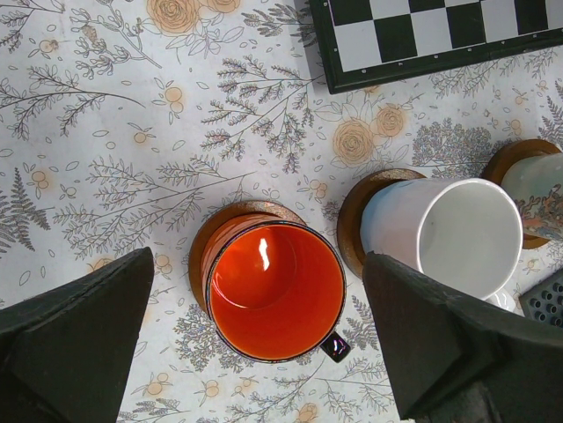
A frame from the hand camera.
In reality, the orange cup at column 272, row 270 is 9 cm wide.
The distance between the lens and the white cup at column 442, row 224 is 33 cm.
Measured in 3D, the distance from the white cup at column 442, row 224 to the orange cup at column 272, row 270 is 16 cm.
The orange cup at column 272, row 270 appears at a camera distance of 31 cm.
